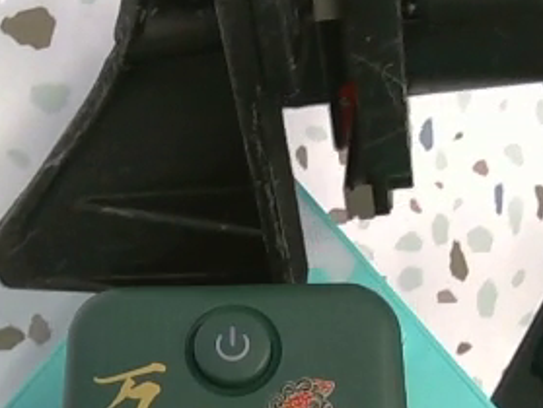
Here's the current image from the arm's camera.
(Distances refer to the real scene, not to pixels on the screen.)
- For the log: distance between pixel (448, 224) and pixel (524, 304)? A rough figure will do. Tell me briefly.
- Close to 0.07 meters.
- Which is nearer in depth, pixel (448, 224) or pixel (277, 10)? Tell me briefly.
- Pixel (277, 10) is nearer the lens.
- distance camera pixel (540, 32)
A rough figure will do. Tell me briefly.
- The camera is 0.16 meters from pixel (540, 32).
- What's the depth of pixel (524, 304) in this frame? A rough figure will do. Tell me briefly.
- Around 0.41 meters.
